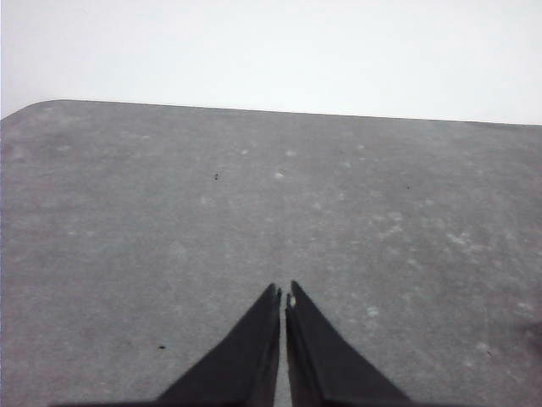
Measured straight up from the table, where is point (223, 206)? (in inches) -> 0.0
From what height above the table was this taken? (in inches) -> 8.4
